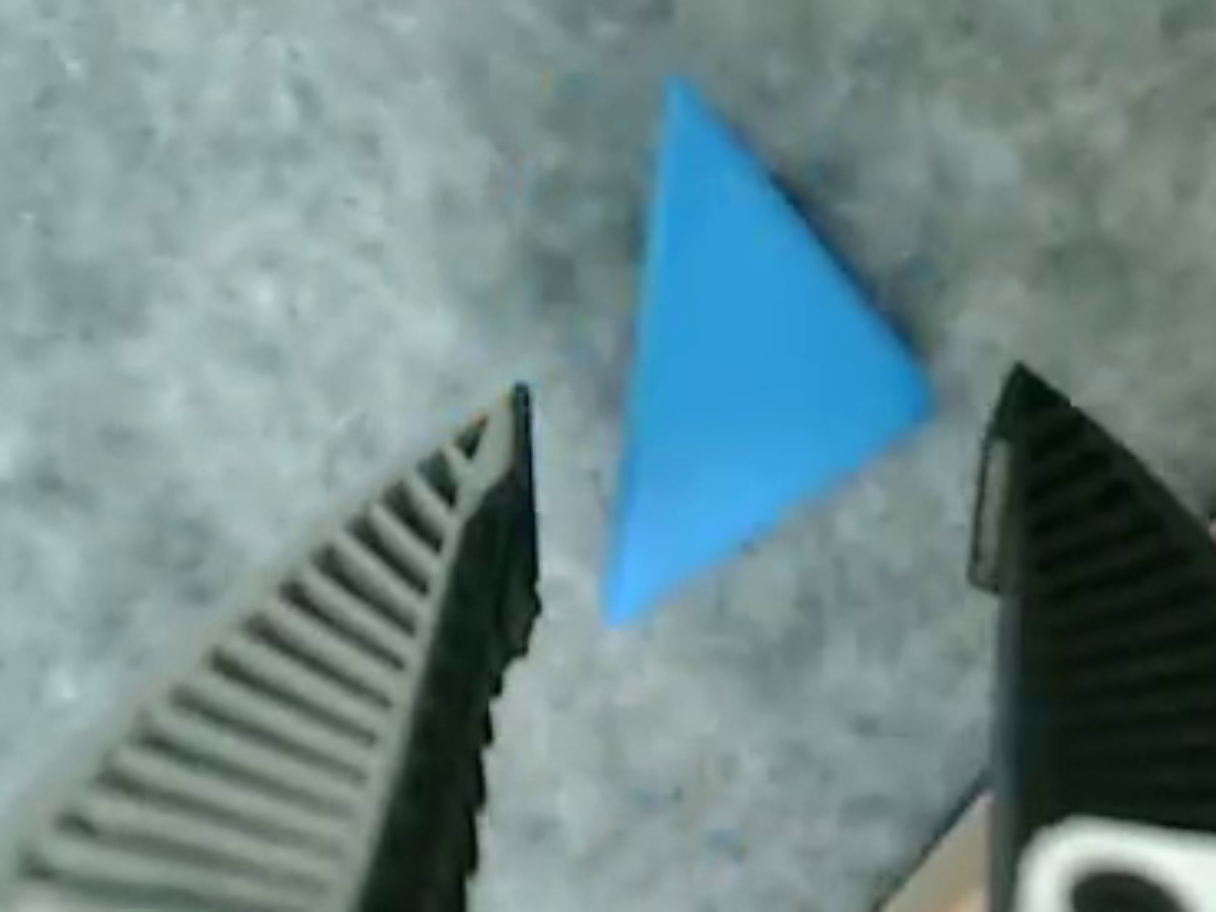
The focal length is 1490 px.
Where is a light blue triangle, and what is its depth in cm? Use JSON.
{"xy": [751, 351], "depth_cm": 12.1}
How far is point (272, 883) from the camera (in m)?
0.078
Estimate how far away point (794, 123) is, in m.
0.121
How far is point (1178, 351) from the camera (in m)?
0.129
